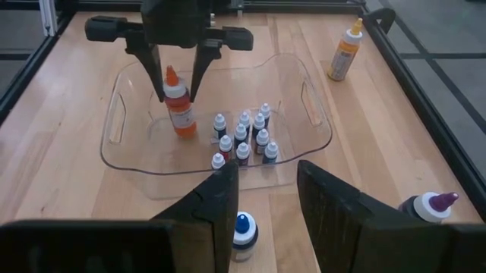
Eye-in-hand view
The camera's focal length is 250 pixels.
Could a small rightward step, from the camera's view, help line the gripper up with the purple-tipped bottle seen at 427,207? yes
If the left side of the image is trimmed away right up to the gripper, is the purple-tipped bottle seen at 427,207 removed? no
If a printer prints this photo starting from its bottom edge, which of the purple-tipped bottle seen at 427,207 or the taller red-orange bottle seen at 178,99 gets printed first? the purple-tipped bottle
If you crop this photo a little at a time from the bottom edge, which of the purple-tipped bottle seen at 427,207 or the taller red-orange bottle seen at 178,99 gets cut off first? the purple-tipped bottle
